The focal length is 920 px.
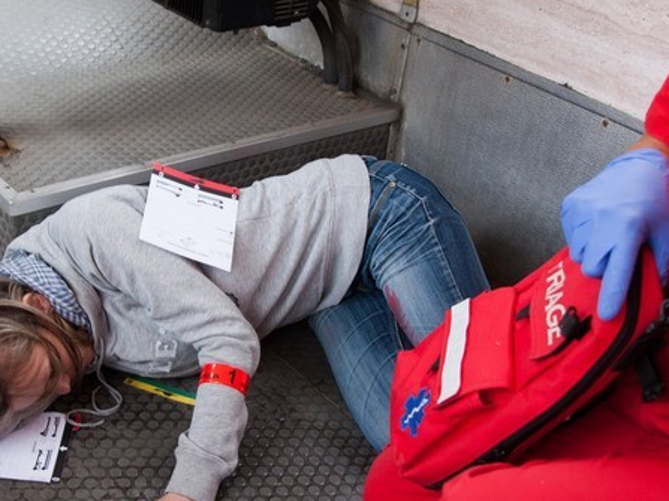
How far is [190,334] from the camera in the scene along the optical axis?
1.50m

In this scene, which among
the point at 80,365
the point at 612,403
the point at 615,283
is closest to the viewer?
the point at 615,283

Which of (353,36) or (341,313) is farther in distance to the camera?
(353,36)

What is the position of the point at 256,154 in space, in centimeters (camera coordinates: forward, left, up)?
(202, 17, 21)

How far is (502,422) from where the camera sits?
46.5 inches

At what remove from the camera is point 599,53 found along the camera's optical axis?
6.00 feet

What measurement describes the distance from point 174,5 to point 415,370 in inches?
47.1

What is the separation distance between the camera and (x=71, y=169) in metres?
1.80

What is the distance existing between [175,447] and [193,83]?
3.37ft

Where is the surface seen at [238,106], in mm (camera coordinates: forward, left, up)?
(2165, 225, 337)

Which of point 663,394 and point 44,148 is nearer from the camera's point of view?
point 663,394

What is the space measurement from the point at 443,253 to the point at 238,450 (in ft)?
1.67

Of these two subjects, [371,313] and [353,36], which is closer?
[371,313]

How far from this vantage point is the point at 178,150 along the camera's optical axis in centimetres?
194

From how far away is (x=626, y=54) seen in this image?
1.79m

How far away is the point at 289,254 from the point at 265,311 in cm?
11

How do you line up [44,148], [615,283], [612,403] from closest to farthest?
[615,283], [612,403], [44,148]

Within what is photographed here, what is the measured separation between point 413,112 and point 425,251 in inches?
26.2

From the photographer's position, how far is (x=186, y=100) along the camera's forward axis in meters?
2.15

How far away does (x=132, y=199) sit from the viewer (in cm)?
159

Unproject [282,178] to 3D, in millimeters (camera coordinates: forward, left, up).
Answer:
(1719, 98, 134)

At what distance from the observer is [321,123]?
84.3 inches

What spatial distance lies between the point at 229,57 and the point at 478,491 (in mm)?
1577
